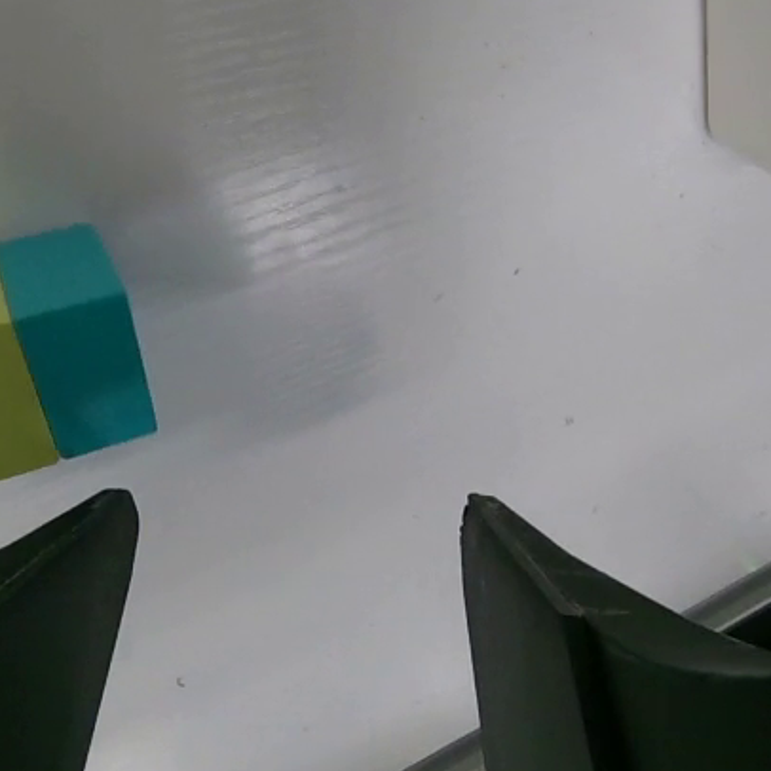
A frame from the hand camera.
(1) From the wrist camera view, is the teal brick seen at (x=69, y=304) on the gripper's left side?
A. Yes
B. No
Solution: A
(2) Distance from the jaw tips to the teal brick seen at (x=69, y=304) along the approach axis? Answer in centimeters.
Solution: 1.1cm.
